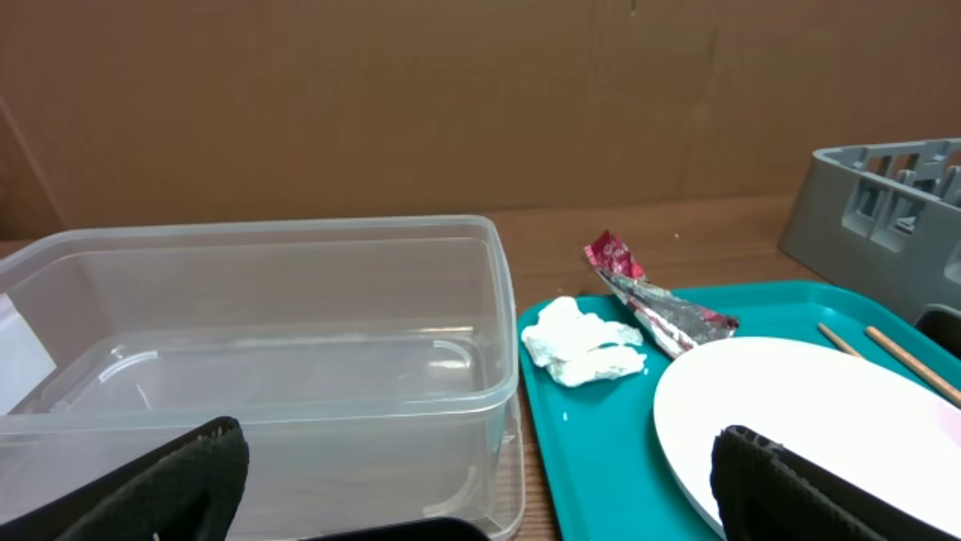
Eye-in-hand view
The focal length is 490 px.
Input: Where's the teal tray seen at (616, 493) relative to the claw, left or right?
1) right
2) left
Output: 1)
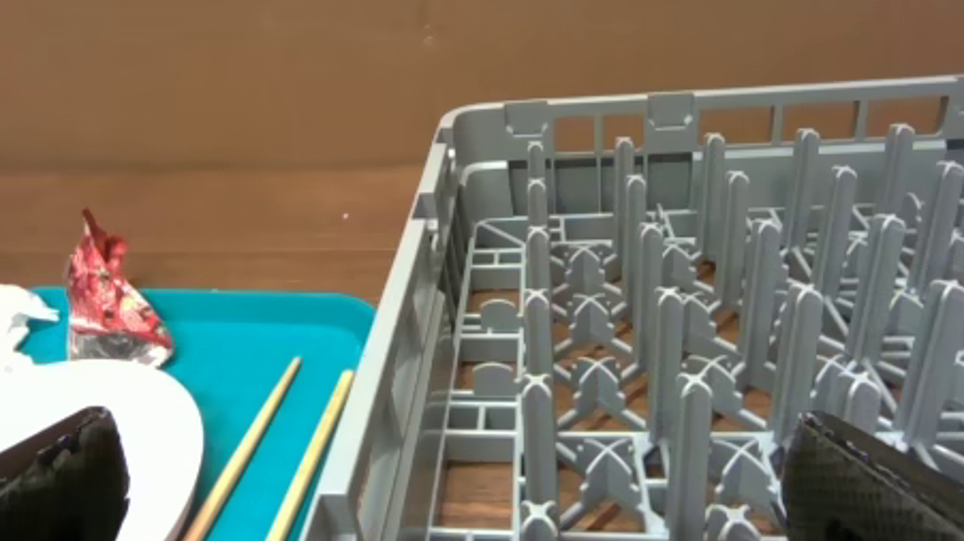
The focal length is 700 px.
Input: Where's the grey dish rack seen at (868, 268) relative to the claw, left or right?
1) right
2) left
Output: 1)
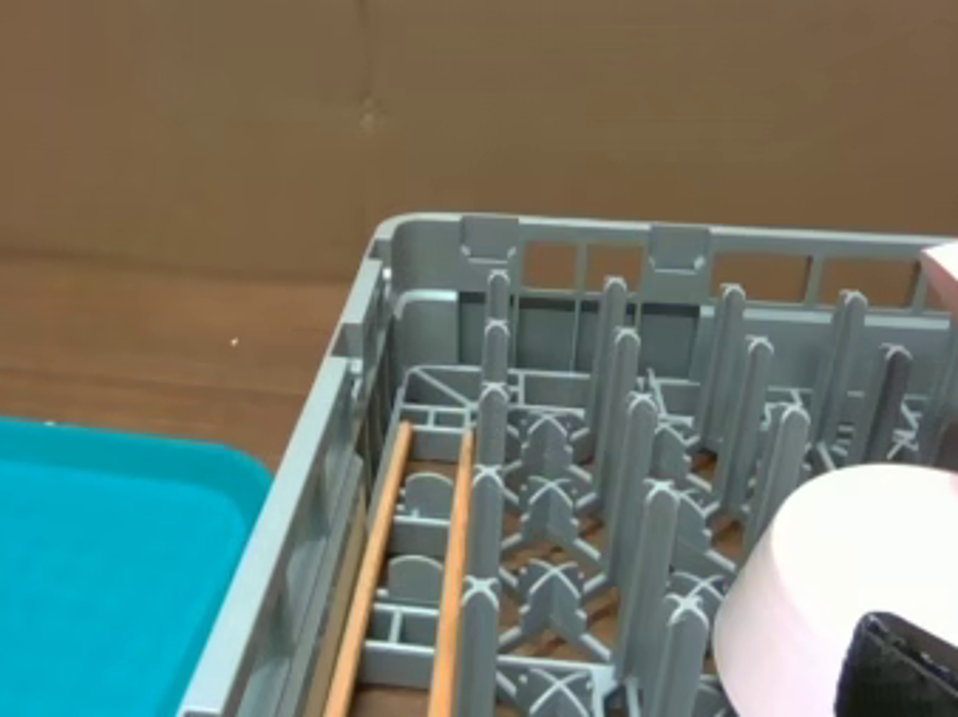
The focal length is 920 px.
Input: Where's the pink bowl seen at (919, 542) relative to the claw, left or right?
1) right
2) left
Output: 1)
